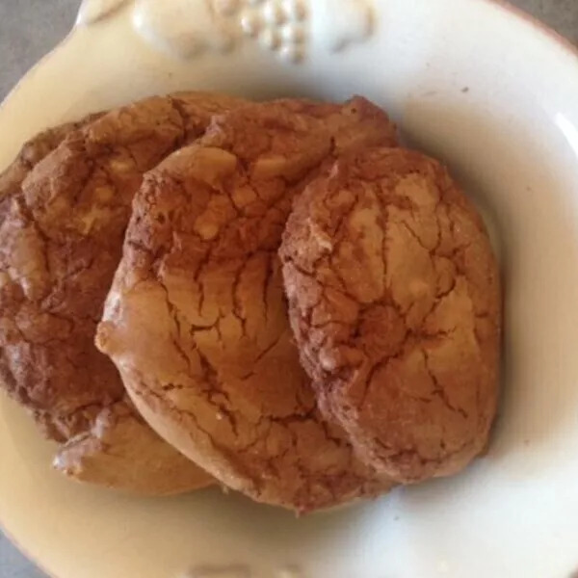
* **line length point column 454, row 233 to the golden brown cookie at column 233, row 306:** 5.2 centimeters.
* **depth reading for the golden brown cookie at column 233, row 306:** 32.4 centimeters.
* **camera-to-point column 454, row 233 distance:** 32.9 centimeters.
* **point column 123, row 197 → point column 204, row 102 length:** 3.2 centimeters.
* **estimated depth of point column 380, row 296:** 31.3 centimeters.
